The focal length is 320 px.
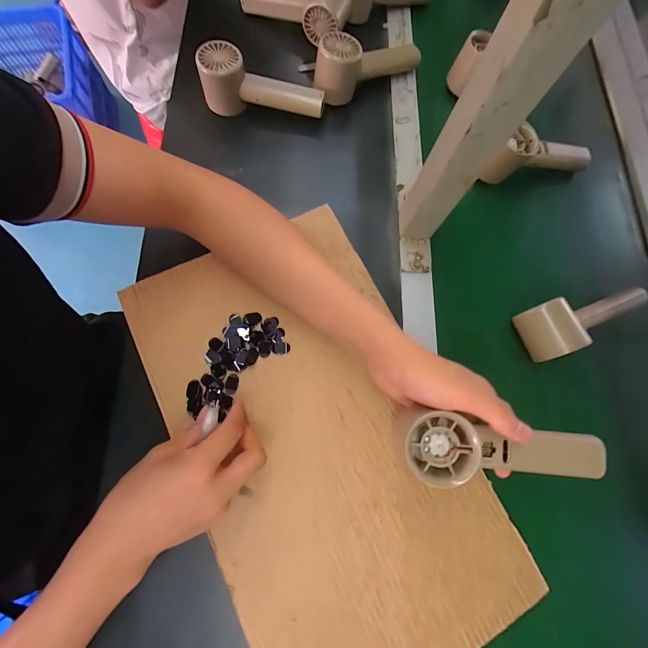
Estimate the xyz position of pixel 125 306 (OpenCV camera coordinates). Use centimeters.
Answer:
(-22.3, -2.0, 36.3)

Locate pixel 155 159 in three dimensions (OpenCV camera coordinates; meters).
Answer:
(-0.149, -0.145, 0.284)

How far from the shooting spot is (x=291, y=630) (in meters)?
0.289

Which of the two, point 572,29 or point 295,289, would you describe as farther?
point 295,289

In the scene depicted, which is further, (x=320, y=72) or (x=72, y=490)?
(x=320, y=72)

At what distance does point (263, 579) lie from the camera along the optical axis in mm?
301

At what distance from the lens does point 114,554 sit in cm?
23.6

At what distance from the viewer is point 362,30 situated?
500 mm

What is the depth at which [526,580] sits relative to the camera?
0.311 meters

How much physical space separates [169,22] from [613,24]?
68.2 centimetres

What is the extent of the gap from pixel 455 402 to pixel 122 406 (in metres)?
0.417

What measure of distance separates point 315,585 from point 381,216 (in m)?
0.421

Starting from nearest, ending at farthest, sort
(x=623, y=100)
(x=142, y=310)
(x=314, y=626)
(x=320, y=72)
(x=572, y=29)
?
1. (x=572, y=29)
2. (x=314, y=626)
3. (x=142, y=310)
4. (x=320, y=72)
5. (x=623, y=100)

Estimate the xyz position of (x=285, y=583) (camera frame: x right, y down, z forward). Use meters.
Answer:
(-0.036, 0.242, 0.300)

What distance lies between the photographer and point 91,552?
0.772 ft

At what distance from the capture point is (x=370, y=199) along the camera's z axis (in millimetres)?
443

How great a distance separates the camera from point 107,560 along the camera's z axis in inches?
9.26

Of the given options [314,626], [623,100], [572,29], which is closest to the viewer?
[572,29]

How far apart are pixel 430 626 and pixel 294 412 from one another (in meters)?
0.228

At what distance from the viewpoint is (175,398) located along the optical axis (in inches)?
13.55

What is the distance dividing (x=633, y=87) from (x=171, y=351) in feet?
2.539

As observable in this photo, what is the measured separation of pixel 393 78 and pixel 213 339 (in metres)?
0.456

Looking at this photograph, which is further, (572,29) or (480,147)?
(480,147)
